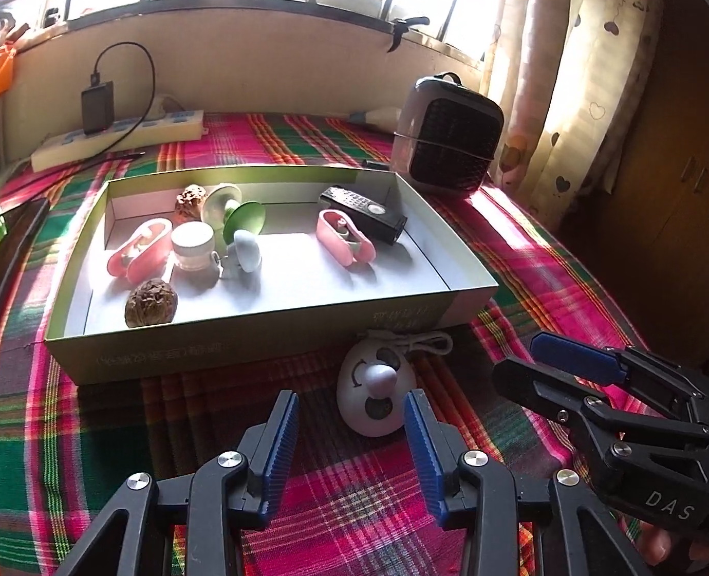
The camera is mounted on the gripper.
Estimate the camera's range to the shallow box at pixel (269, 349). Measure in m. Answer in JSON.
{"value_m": 0.142}
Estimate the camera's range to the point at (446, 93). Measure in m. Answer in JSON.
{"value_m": 0.265}
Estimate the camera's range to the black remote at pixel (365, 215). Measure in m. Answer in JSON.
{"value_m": 0.229}
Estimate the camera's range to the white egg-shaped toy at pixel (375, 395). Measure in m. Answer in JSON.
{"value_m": 0.129}
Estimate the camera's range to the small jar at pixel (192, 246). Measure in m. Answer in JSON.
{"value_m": 0.164}
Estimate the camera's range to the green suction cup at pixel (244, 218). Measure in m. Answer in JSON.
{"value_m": 0.184}
